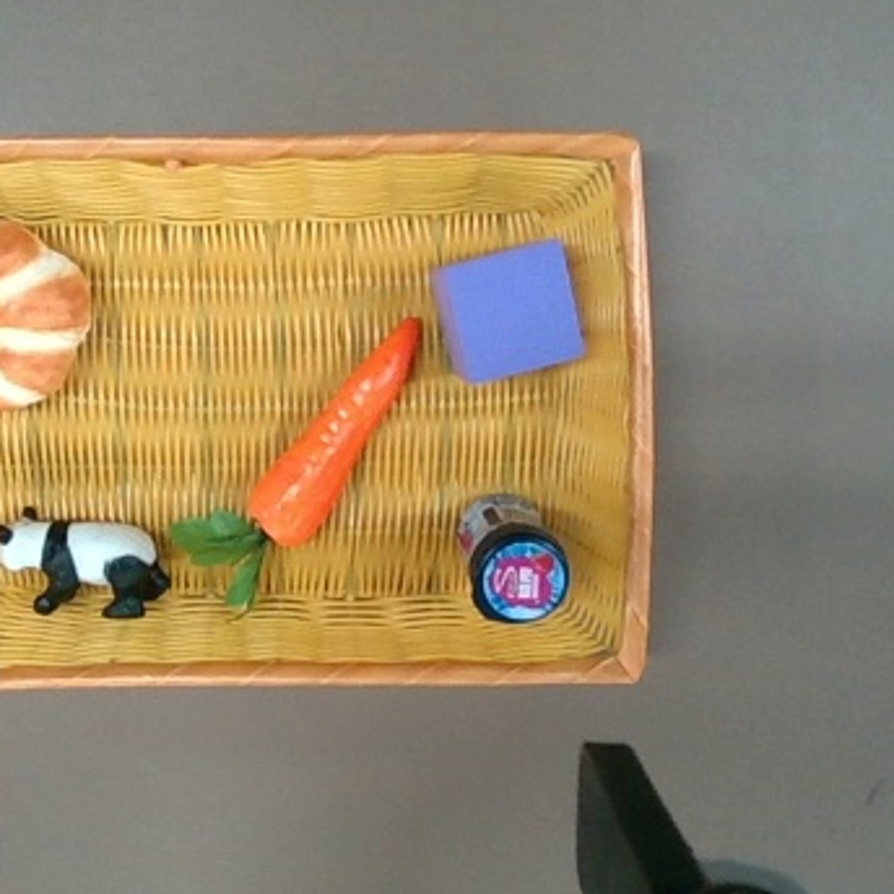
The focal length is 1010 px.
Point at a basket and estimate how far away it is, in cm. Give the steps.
Pixel: (248, 261)
Opposite edges: (246, 139), (253, 682)
Size in pixels = √((253 − 246)² + (682 − 139)²) = 543 px
Real size ≈ 27.8 cm
Depth = focal length × real size / size in pixels = 1010 × 27.8 / 543 = 51.7 cm
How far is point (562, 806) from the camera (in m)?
0.608
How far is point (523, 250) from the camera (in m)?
0.497
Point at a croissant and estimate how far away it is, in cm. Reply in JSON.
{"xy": [22, 292], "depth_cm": 51.3}
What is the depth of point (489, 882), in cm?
61.5
